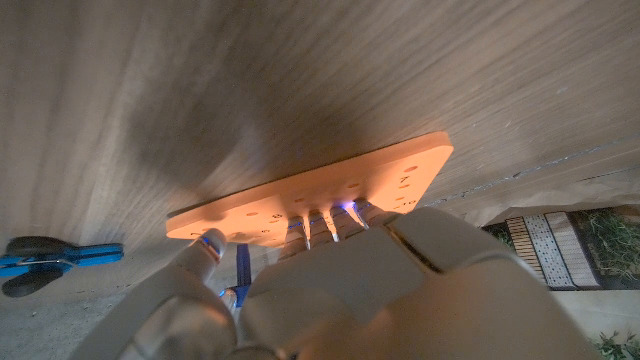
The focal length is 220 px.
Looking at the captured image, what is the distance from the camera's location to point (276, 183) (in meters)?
0.095

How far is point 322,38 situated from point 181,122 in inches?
1.70

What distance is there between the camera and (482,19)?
4.9 cm

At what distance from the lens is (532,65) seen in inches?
2.47

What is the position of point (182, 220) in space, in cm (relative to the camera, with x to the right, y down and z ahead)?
(-6.3, 1.5, 10.6)

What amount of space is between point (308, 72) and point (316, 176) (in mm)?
44

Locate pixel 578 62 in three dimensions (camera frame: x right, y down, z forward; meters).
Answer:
(0.075, -0.032, 0.064)

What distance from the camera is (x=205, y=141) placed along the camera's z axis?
7.0cm

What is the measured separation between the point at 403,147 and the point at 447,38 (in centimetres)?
3.8

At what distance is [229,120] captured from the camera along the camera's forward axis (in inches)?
2.50

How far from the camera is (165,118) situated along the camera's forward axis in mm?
60

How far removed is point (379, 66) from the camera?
55 millimetres

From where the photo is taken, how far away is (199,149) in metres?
0.073

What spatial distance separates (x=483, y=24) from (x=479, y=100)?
0.029m

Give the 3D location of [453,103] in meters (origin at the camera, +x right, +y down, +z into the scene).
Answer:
(0.044, -0.024, 0.072)

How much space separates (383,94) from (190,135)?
0.189 ft

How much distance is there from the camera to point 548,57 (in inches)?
2.41
